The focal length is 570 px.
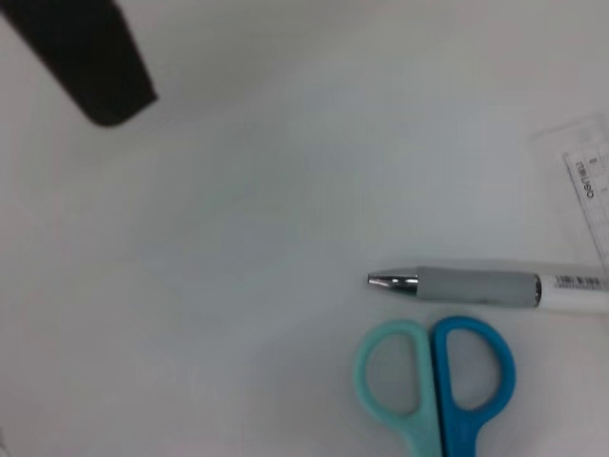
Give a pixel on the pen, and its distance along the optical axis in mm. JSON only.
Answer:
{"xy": [496, 288], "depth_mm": 190}

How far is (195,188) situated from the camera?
0.207 m

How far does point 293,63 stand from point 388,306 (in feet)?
0.317

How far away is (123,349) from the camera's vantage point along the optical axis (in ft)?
0.642

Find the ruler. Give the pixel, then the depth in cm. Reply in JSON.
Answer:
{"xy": [584, 181], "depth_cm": 20.5}

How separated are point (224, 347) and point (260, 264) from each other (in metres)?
0.031

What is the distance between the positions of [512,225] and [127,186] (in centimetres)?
13.7

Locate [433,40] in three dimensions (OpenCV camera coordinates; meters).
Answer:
(0.046, -0.071, 0.218)

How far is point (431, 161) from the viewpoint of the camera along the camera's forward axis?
0.682 feet

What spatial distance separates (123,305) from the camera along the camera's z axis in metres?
0.199

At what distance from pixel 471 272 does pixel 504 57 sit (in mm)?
83

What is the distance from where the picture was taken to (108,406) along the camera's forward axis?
7.55 inches

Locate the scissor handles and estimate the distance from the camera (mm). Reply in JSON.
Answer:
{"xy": [438, 370], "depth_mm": 188}

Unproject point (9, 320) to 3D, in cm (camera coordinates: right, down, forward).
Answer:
(-10.3, 3.1, 19.8)

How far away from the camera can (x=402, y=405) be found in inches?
7.51

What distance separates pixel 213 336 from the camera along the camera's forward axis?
196 millimetres

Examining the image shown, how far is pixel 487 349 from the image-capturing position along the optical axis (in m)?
0.194
